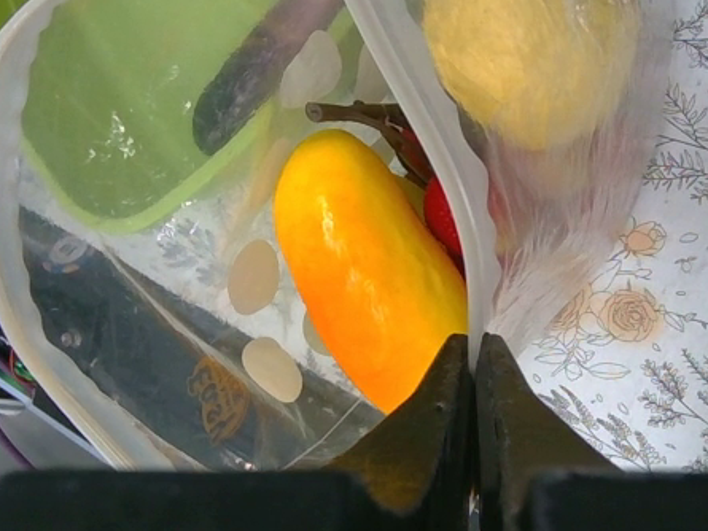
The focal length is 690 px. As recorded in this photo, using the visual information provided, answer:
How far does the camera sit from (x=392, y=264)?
239 millimetres

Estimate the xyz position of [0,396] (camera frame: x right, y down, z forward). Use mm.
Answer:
(-276, 105, 604)

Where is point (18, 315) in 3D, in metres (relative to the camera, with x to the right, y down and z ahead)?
(-0.086, 0.013, 0.197)

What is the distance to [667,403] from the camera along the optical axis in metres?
0.321

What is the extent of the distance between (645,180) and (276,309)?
0.188 meters

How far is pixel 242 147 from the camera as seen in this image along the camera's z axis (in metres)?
0.228

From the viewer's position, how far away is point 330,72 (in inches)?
8.96

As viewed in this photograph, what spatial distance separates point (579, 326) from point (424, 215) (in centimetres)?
13.8

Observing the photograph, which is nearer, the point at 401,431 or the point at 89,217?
the point at 401,431

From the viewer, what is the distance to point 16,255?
194 millimetres

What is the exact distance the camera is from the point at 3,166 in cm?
18.6

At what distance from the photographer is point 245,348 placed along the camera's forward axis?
24.9cm

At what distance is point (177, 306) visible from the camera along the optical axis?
0.234 meters

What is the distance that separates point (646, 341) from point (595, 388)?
0.037m

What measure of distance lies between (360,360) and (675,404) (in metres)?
0.175

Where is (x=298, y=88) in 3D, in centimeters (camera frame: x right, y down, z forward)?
(-1.7, -5.7, 22.6)

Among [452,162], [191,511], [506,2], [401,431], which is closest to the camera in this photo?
[191,511]

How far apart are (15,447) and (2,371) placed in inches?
2.41

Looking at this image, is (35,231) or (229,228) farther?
(229,228)

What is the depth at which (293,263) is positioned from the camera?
0.250 meters

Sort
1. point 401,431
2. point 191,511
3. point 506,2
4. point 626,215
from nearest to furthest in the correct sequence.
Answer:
point 191,511 → point 401,431 → point 506,2 → point 626,215

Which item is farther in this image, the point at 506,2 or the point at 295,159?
the point at 295,159

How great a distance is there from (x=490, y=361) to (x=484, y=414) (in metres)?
0.022
